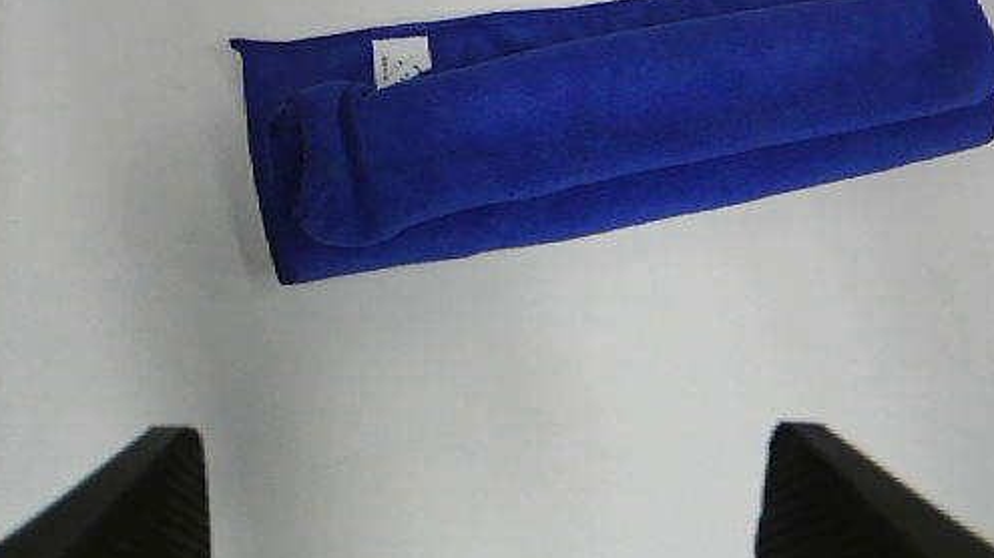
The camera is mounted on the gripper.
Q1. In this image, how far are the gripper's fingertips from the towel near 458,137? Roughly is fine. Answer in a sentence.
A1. The gap between the jaw tips and the towel is about 278 mm.

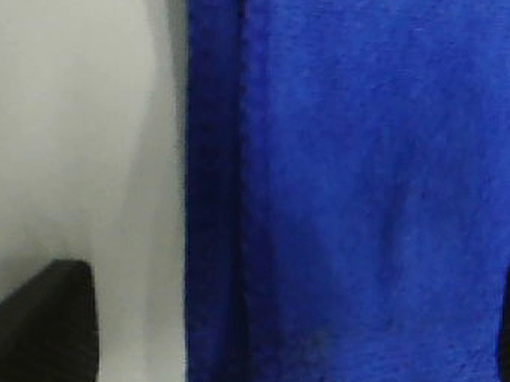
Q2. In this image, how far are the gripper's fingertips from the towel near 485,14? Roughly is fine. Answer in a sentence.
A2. The gap between the jaw tips and the towel near 485,14 is about 68 mm.

